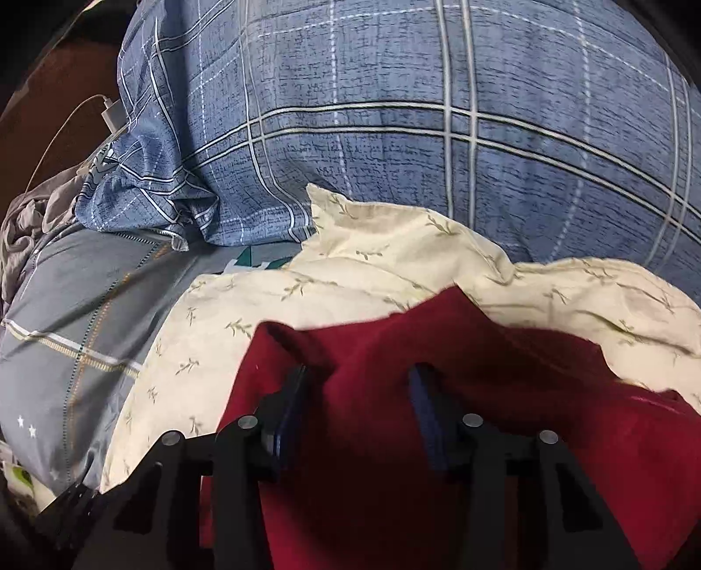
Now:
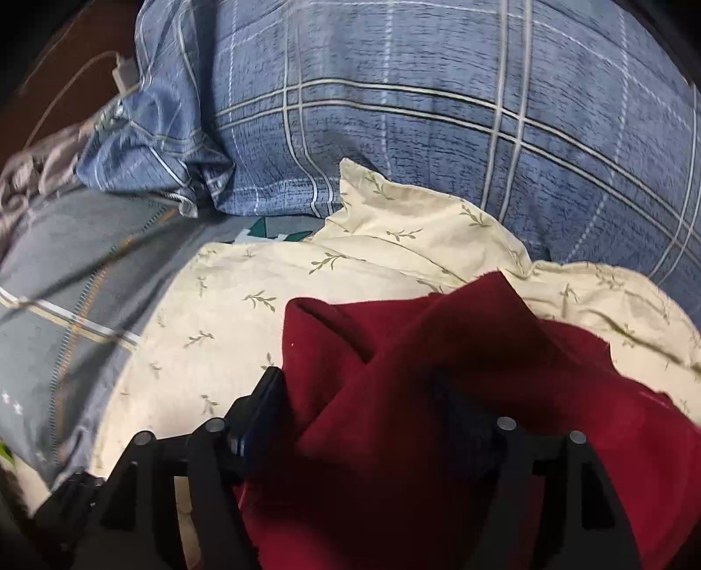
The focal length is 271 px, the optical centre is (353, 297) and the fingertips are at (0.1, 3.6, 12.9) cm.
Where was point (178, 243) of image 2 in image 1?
[173, 276]
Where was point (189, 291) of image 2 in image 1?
[181, 322]
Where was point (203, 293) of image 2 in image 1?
[192, 323]
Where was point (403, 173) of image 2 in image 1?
[365, 191]
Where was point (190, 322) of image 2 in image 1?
[181, 351]
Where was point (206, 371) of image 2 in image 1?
[193, 394]
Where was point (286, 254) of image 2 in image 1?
[263, 282]
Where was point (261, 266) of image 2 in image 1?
[241, 295]
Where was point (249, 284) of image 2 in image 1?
[230, 313]
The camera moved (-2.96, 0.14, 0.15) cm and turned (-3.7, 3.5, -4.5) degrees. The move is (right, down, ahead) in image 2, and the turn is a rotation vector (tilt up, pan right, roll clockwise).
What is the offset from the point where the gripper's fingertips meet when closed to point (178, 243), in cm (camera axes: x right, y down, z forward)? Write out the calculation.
Match in image 1: (173, 276)
Lens distortion: too large to triangulate
Depth by eye ≈ 23.8 cm
Right of the camera ≈ -18.3 cm
Down from the camera ≈ -5.7 cm
From the fingertips = (right, down, depth) - fingertips = (-18.3, -5.7, 23.8) - (0.1, 3.6, 12.9) = (-18.4, -9.3, 10.9) cm
Would closing now pinch that exact spot? no
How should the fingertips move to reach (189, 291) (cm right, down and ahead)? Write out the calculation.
Match in image 1: (181, 322)
Lens distortion: too large to triangulate
Depth by eye ≈ 19.4 cm
Right of the camera ≈ -13.5 cm
Down from the camera ≈ -0.5 cm
From the fingertips = (right, down, depth) - fingertips = (-13.5, -0.5, 19.4) - (0.1, 3.6, 12.9) = (-13.6, -4.1, 6.5) cm
Would closing now pinch that exact spot? no
